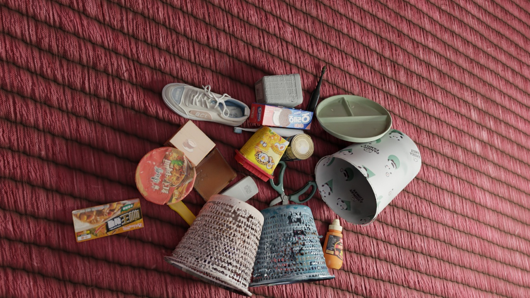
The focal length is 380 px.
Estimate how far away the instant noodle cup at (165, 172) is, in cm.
93.5
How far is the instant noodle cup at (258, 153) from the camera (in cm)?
104.5
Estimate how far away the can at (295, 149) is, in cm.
110.0
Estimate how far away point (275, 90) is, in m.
1.066
